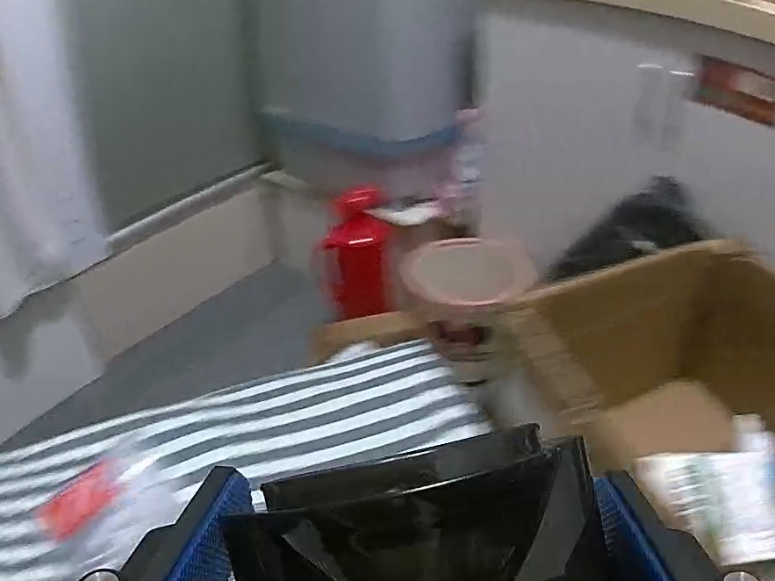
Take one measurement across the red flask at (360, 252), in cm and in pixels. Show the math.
Real size ≈ 13.7 cm
Edges: (317, 252), (386, 253)
Size in pixels = √((386 − 317)² + (253 − 252)²) = 69 px
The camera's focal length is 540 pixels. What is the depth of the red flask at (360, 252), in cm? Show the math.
Depth = focal length × real size ÷ size in pixels = 540 × 13.7 ÷ 69 = 107.2 cm
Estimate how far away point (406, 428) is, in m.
0.36
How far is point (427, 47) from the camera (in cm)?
92.1
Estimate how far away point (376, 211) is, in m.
1.11
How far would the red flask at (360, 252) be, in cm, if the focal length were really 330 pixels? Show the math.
Depth = focal length × real size ÷ size in pixels = 330 × 13.7 ÷ 69 = 65.5 cm
